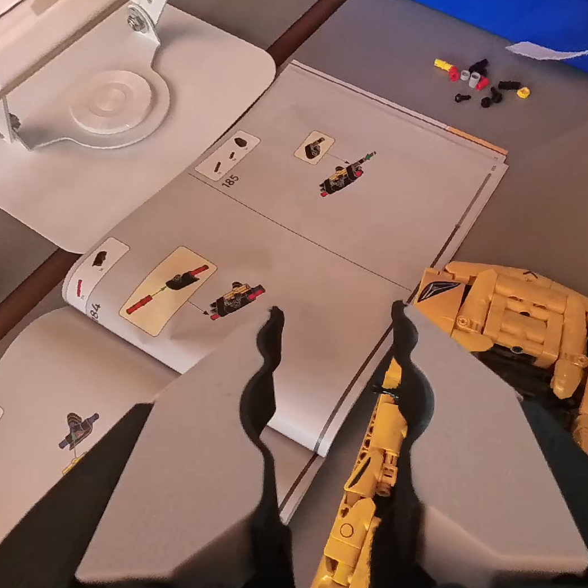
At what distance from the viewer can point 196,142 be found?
14.41 inches

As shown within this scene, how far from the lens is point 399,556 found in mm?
192

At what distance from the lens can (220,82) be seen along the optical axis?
39.3 cm

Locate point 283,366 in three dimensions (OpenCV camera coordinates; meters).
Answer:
(-0.003, 0.044, 0.256)

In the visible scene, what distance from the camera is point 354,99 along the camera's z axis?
37.4 cm

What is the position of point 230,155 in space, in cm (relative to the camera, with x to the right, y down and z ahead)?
(-4.2, -9.7, 35.6)

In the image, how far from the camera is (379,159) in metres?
0.344

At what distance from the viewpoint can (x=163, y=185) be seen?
350 mm

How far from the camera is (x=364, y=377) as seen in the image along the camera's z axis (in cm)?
24.1

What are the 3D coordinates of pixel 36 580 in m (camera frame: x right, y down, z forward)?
(-0.035, 0.040, 0.061)

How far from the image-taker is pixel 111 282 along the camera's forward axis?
289mm

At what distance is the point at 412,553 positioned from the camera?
69 millimetres
